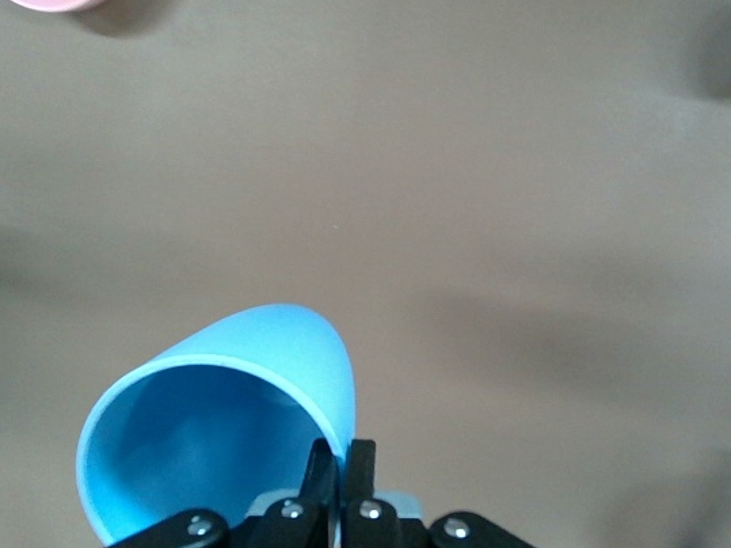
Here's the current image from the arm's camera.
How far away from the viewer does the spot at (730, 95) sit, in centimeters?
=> 45
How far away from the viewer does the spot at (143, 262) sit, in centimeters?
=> 55
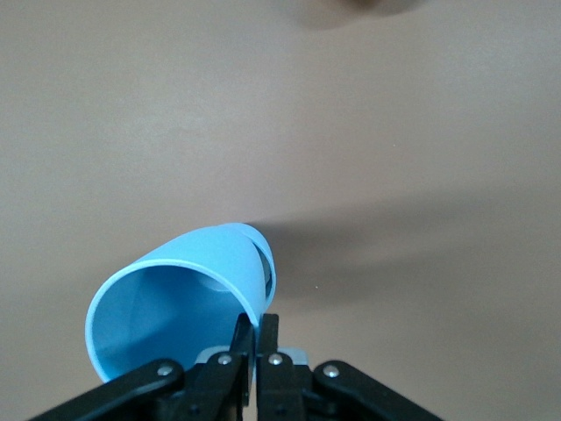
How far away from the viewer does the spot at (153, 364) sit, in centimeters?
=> 11
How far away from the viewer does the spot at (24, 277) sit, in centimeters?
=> 36
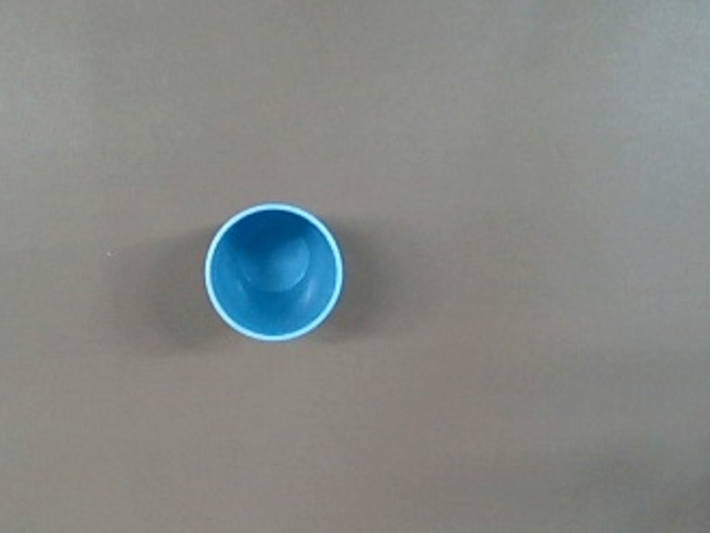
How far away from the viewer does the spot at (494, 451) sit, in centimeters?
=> 62
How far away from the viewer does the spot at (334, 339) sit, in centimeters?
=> 60
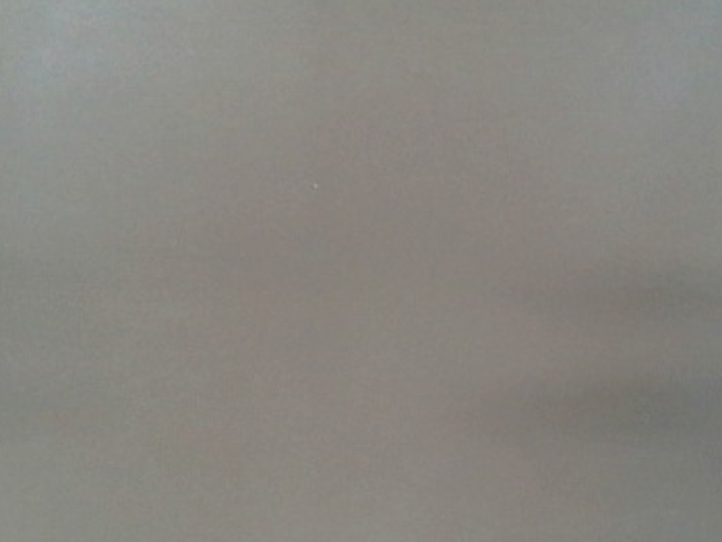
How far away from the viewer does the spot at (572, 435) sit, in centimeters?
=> 61
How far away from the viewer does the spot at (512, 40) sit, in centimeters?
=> 55
